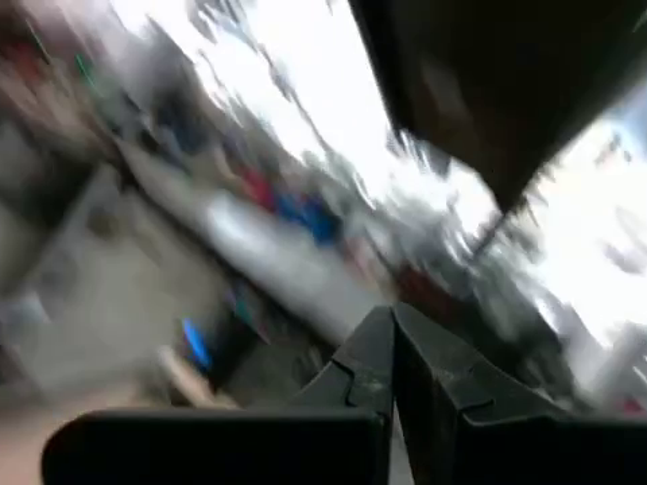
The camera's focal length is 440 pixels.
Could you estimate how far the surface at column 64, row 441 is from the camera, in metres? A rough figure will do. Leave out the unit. 0.04
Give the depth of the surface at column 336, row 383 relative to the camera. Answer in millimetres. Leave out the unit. 65
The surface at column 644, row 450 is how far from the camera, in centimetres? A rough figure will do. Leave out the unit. 3
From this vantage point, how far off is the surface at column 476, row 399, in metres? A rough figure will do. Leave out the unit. 0.06
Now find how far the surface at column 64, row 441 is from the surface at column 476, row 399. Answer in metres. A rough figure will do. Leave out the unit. 0.05
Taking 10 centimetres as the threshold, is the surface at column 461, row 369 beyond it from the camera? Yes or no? No
